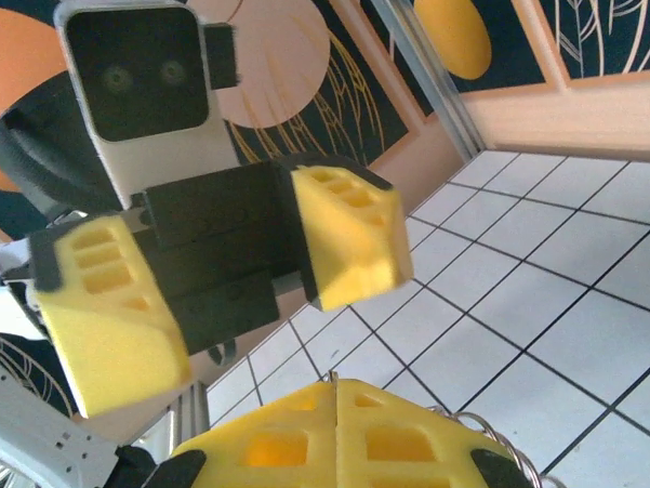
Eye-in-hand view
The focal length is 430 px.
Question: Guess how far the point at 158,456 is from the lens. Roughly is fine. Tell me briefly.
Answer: Estimated at 709 mm.

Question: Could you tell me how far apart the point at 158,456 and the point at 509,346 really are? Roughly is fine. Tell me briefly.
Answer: About 594 mm, straight-line.

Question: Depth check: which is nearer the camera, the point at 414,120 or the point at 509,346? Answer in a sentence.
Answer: The point at 509,346 is the nearer one.

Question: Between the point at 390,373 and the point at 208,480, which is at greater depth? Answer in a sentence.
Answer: It's the point at 390,373.

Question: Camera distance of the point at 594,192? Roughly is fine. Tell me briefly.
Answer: Around 554 mm.

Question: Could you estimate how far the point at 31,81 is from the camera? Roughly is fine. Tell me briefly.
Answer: Roughly 638 mm from the viewpoint.

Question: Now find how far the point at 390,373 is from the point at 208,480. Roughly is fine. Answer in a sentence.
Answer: It's about 503 mm.

